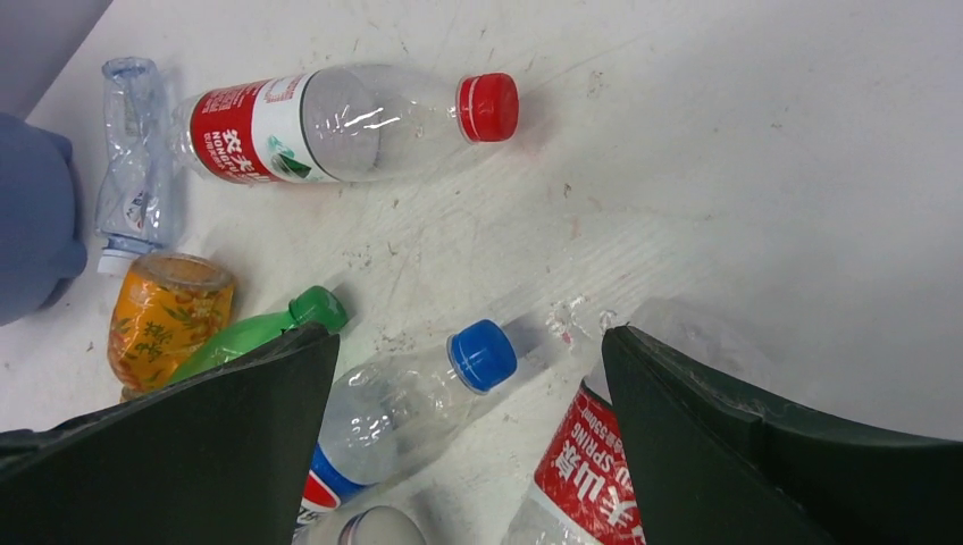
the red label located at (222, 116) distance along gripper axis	164 mm
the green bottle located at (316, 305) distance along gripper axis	87 mm
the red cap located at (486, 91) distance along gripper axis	126 mm
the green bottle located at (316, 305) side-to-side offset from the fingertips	left: 91 mm
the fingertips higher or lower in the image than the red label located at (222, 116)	lower
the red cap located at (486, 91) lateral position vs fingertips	right: 7 mm
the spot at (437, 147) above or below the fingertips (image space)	above
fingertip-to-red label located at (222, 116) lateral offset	left: 142 mm
